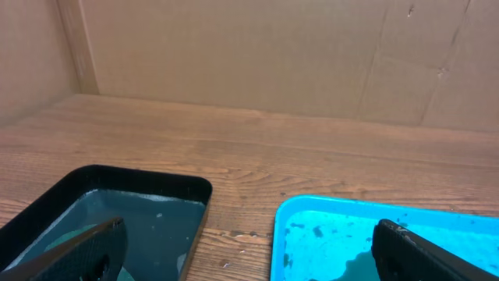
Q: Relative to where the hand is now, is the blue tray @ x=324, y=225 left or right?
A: My answer: right.
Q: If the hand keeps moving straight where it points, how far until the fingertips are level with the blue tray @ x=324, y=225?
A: Roughly 163 millimetres.
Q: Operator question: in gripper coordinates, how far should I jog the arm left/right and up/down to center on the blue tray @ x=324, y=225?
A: Shift 91 millimetres to the right and 156 millimetres down.
